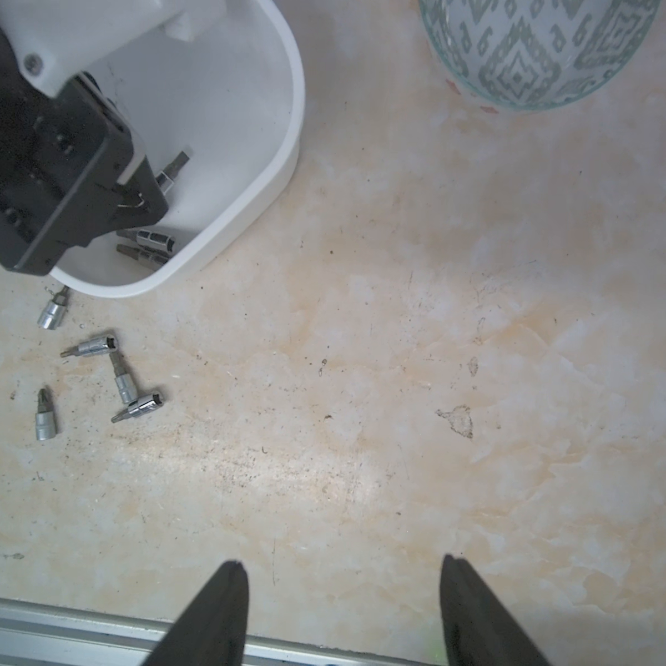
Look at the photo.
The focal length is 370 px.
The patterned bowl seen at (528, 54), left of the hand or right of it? Right.
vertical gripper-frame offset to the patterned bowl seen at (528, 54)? 13.7 cm up.
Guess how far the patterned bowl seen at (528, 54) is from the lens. Approximately 22.3 cm.
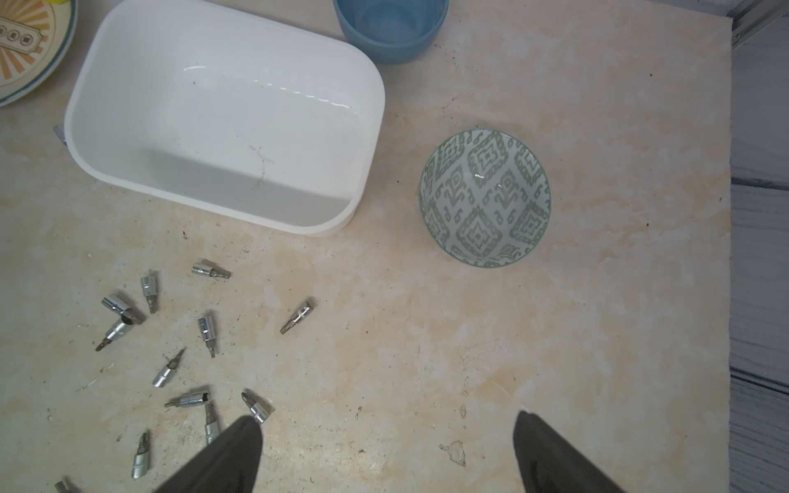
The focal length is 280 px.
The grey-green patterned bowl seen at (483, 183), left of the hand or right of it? Right.
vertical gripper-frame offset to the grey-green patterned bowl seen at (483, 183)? 2.6 cm up.
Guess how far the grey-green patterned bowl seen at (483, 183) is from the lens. Approximately 28.7 cm.
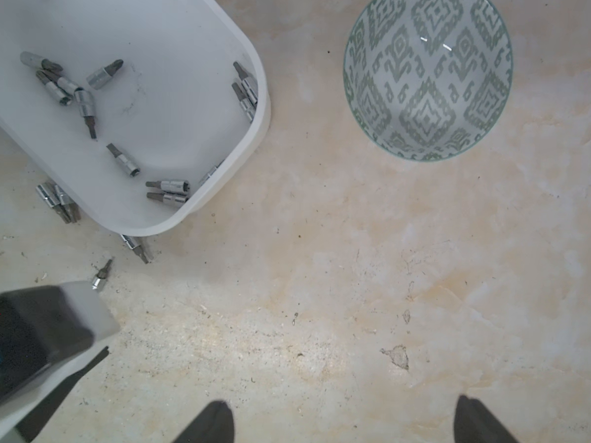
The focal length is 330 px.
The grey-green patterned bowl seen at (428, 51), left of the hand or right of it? Right.
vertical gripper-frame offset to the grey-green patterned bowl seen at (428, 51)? 7.8 cm up.
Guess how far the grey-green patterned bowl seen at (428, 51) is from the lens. Approximately 27.3 cm.
